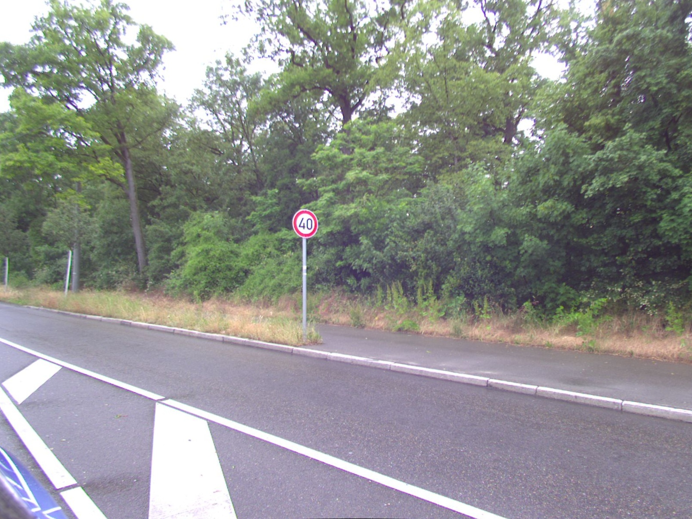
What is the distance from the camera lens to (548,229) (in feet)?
36.5

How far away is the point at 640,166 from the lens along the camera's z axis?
356 inches

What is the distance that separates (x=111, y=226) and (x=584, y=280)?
30.4 m

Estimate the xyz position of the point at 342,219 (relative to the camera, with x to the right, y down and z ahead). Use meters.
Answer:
(-0.10, -1.36, 14.94)

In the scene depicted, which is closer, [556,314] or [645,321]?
[645,321]

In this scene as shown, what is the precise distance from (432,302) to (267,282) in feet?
29.3

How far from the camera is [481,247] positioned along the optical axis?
12478 millimetres

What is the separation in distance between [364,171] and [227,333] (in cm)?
818

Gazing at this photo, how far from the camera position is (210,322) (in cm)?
1174

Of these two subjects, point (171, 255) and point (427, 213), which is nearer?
point (427, 213)

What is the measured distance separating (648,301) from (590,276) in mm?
1747

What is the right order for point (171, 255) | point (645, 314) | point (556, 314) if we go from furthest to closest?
1. point (171, 255)
2. point (556, 314)
3. point (645, 314)

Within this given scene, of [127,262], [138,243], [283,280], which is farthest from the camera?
[127,262]

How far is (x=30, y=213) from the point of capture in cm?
4524

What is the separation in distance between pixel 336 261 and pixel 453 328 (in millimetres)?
5862

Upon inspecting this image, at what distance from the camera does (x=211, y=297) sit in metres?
20.5

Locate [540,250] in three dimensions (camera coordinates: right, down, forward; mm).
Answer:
(5022, -236, 10954)

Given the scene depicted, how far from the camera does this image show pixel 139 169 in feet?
128

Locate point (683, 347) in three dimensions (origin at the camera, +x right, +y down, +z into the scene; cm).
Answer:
(658, 167, 822)

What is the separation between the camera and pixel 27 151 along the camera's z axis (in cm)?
2525

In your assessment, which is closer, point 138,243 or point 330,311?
point 330,311

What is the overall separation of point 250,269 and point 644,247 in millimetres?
16021

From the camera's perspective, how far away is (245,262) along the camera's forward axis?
21343 mm
